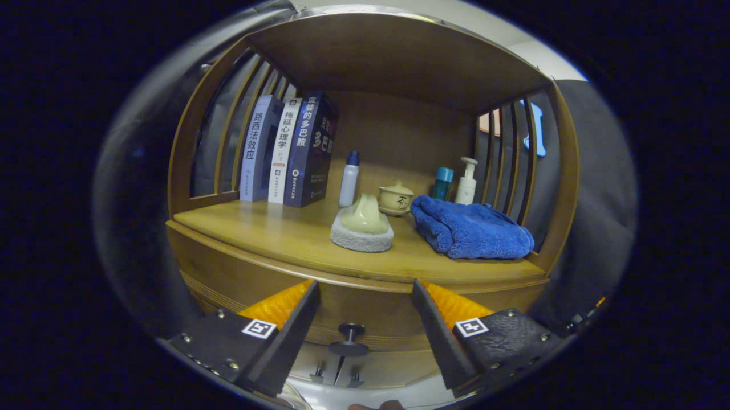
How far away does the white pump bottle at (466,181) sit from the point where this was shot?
40.1cm
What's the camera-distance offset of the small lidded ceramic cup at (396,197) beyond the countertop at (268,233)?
18.6cm
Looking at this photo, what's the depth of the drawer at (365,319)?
15.0cm
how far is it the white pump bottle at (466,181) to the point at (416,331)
38.4cm
